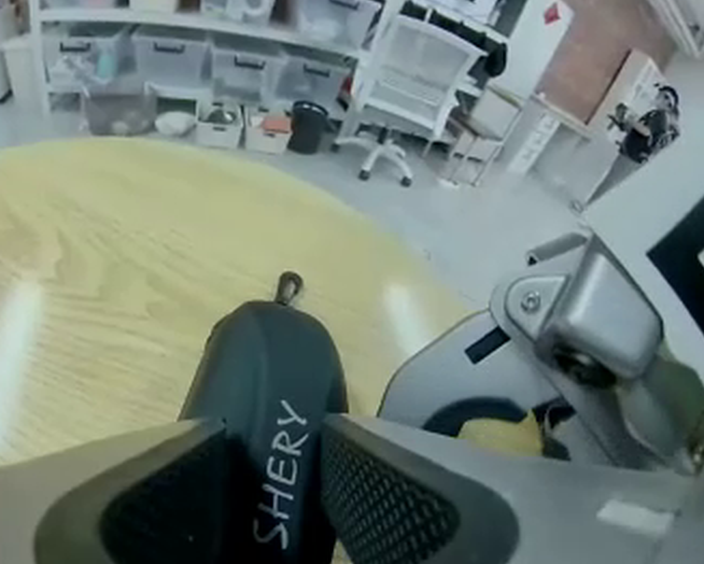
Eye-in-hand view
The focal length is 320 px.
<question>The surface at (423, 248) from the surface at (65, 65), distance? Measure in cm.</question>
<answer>Estimated: 236.6 cm.</answer>
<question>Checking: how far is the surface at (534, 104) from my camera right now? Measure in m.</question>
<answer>That's 2.393 m.</answer>
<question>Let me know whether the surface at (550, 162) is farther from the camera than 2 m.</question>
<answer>Yes.</answer>
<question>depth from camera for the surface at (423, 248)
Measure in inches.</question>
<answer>That's 71.4 in.</answer>
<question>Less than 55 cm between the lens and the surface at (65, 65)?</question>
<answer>No.</answer>
